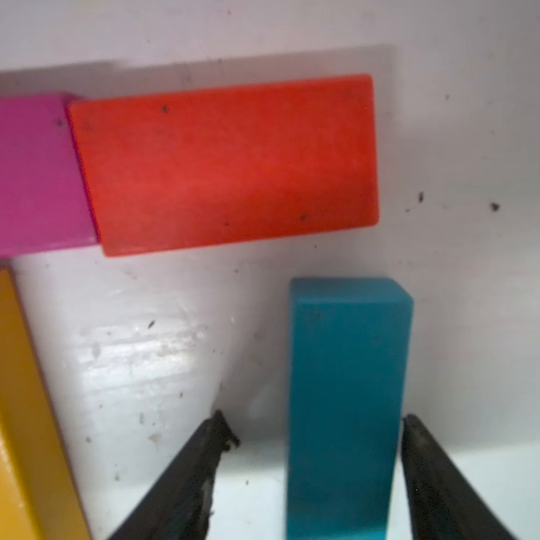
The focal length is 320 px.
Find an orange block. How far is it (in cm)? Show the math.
Position in the image: (252, 162)
Opposite edges: (86, 179), (375, 152)
Apparent size = √((375 - 86)² + (179 - 152)²) = 290 px
True size ≈ 5.8 cm
Distance from the camera = focal length · true size / apparent size = 320 · 5.8 / 290 = 6.4 cm
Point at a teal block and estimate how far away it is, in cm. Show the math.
Position in the image: (351, 316)
Opposite edges: (289, 408), (400, 410)
Apparent size = √((400 - 289)² + (410 - 408)²) = 111 px
True size ≈ 2.7 cm
Distance from the camera = focal length · true size / apparent size = 320 · 2.7 / 111 = 7.8 cm
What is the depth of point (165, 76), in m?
0.072
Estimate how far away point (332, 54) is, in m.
0.074
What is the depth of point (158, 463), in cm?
9.7
